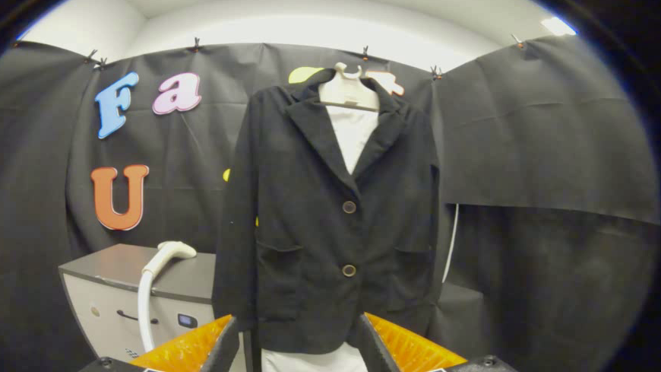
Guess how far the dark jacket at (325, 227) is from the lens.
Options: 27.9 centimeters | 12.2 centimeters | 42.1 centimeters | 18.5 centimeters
42.1 centimeters

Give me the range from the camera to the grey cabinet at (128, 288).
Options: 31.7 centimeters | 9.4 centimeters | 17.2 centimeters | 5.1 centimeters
31.7 centimeters

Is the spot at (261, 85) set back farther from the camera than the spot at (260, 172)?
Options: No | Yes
Yes

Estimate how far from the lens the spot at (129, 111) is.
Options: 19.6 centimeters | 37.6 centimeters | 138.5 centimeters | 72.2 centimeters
72.2 centimeters

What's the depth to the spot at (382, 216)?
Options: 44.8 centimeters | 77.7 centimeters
44.8 centimeters

